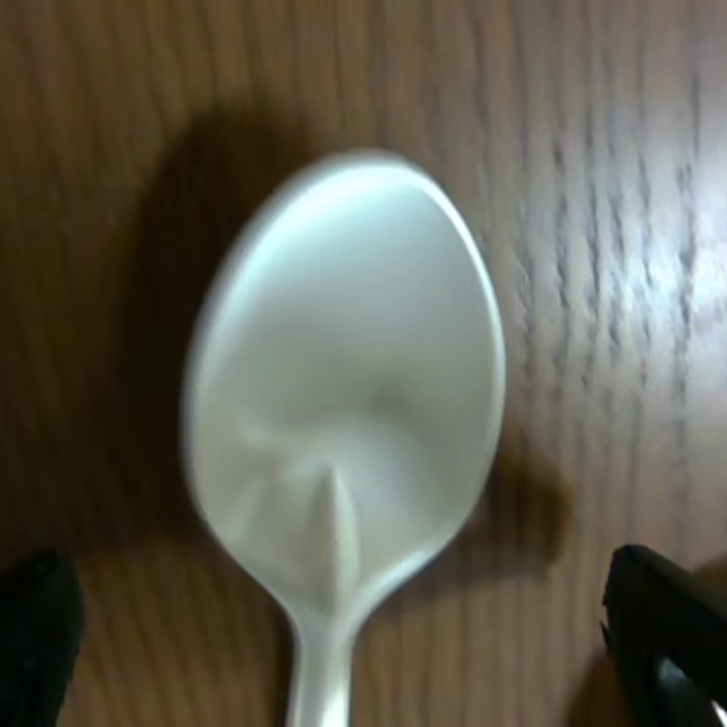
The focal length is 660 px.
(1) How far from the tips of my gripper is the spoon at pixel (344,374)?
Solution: 3.7 centimetres
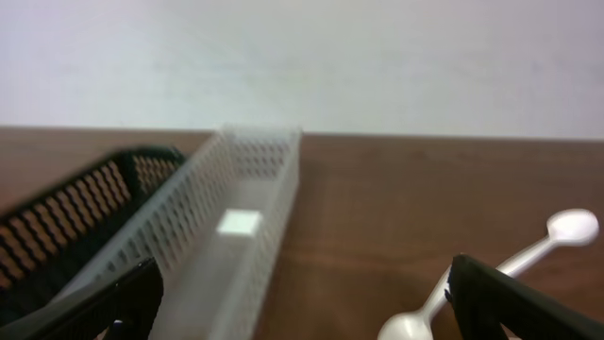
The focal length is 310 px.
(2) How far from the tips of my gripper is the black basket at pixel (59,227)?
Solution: 38.7 centimetres
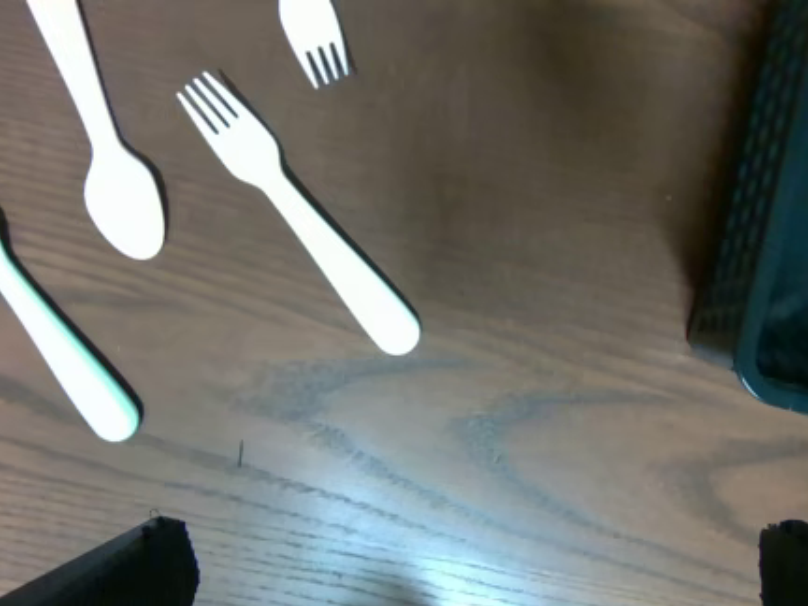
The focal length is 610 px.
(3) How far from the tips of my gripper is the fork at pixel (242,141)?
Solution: 25.8 centimetres
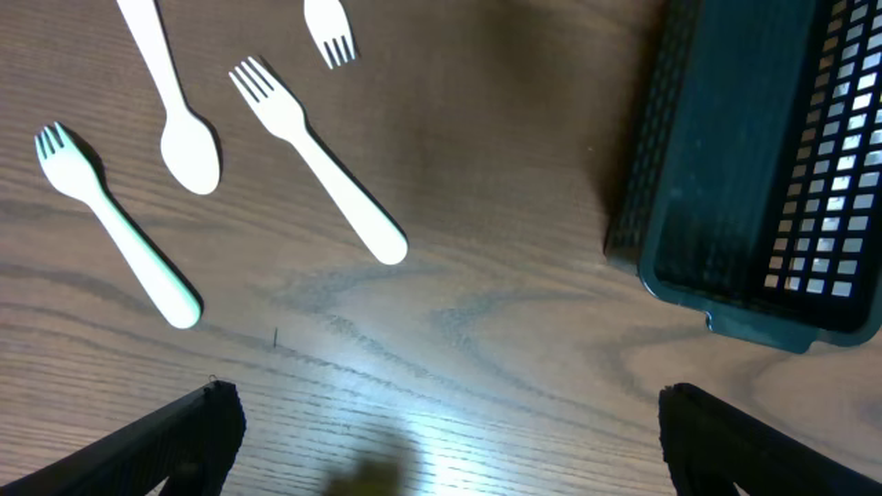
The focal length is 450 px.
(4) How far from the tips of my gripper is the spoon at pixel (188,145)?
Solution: 27.5 centimetres
